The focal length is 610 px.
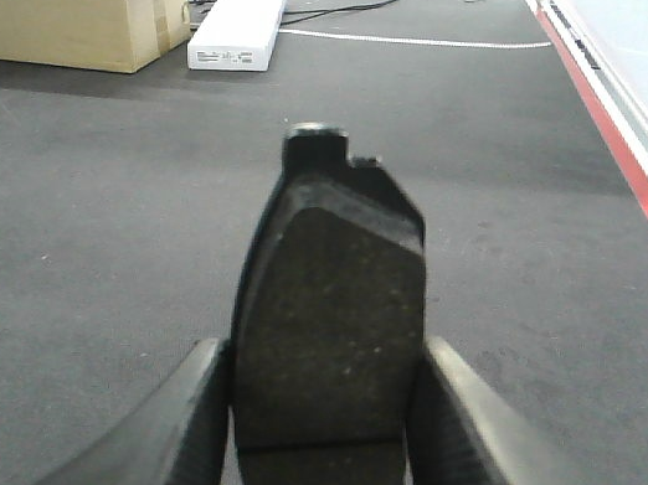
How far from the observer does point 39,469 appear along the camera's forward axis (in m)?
0.397

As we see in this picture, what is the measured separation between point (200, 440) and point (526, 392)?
0.411 m

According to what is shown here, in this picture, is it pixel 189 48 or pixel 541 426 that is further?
pixel 189 48

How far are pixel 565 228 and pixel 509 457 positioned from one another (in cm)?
63.0

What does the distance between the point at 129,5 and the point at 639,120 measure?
2.604 ft

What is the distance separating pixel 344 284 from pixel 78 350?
43.0 cm

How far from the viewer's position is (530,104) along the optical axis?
975 mm

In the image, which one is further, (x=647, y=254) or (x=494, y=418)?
(x=647, y=254)

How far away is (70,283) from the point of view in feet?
1.831

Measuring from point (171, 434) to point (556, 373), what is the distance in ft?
1.475

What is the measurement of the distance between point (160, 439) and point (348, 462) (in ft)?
0.195

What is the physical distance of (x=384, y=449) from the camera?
5.10 inches

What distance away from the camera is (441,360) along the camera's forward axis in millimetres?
105

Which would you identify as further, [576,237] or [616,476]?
[576,237]

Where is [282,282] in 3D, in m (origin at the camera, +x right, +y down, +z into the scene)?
(-0.008, 0.007, 0.112)

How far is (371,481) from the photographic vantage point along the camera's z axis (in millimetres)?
131

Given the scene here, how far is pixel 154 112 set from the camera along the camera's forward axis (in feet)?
2.984

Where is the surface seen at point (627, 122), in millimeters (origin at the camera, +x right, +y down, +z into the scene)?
(445, -177, 910)

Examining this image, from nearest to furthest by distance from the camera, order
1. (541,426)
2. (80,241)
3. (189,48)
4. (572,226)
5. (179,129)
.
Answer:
1. (541,426)
2. (80,241)
3. (572,226)
4. (179,129)
5. (189,48)

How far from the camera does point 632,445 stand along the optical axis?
42.5 centimetres

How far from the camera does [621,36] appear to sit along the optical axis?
3.311 feet

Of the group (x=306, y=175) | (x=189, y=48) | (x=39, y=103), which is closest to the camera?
(x=306, y=175)

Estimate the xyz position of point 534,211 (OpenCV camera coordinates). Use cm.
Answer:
(23.5, -3.5, 69.0)
